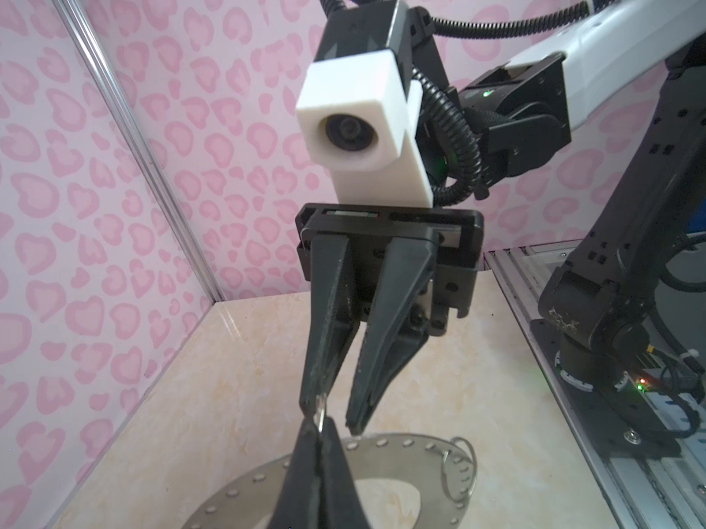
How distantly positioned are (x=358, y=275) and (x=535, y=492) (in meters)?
0.337

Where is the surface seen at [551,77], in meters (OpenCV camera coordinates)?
(0.123, -0.110, 0.204)

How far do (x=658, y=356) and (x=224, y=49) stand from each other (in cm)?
82.2

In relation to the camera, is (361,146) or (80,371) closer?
(361,146)

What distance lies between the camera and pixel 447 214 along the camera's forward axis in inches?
6.11

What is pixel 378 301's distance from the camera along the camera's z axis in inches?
5.24

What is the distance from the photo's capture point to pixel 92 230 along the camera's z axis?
1.727 ft

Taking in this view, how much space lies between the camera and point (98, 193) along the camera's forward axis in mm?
547

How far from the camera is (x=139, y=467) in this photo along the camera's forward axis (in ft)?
1.434

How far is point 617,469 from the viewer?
0.349 metres

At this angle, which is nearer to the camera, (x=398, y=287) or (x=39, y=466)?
(x=398, y=287)

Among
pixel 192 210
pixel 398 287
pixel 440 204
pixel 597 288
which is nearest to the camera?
pixel 398 287

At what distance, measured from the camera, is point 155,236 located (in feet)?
2.202

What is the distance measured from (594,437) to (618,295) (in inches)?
6.19

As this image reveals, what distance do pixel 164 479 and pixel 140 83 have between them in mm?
722

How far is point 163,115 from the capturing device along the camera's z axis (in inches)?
24.47

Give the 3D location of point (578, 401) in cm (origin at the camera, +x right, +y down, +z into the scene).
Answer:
(27.3, 15.7, 40.3)
